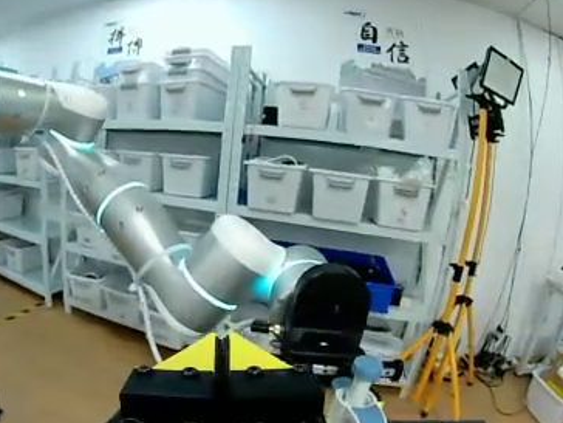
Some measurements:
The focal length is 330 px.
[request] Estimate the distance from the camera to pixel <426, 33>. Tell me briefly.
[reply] Around 1.89 m.
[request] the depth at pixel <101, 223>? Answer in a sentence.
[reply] The depth is 0.45 m.
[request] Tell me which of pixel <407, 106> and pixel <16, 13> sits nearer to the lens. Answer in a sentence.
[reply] The nearer one is pixel <407, 106>.
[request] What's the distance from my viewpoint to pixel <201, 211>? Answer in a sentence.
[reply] That's 2.12 m.
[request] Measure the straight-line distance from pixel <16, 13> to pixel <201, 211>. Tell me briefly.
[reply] Looks like 2.89 m.
